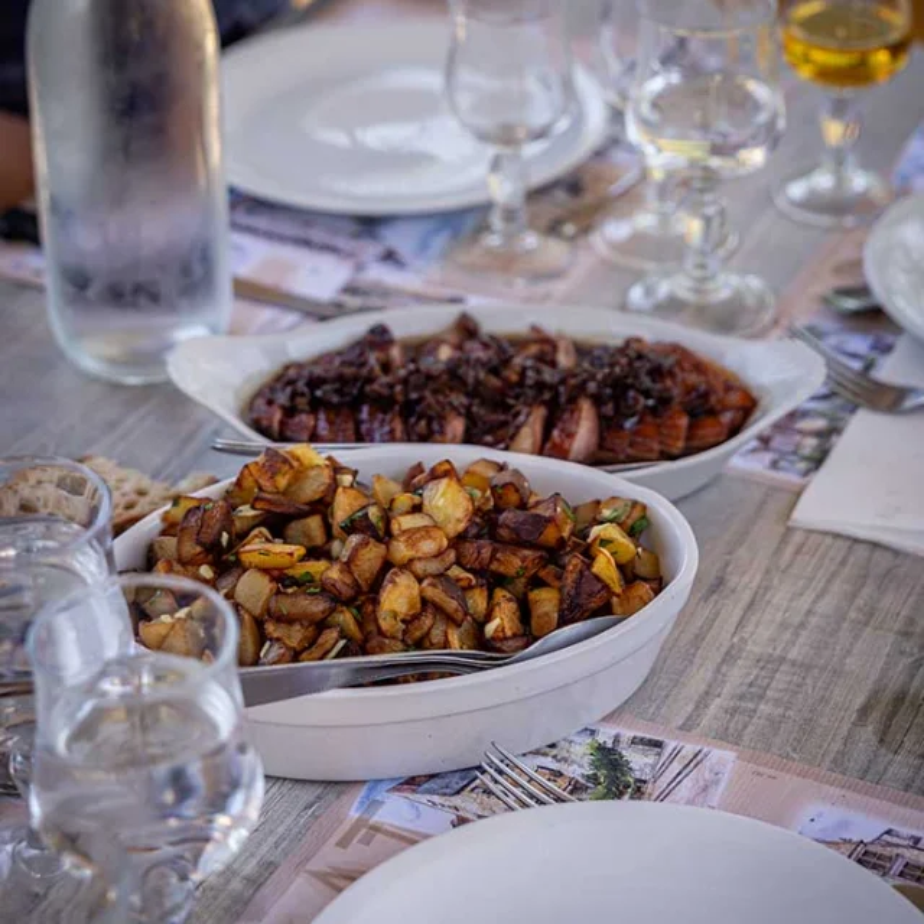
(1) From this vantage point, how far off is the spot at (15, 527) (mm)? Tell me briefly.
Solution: About 895 mm.
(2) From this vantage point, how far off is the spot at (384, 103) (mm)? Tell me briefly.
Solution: Maybe 1561 mm.
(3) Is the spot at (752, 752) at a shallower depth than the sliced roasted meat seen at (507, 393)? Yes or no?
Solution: yes
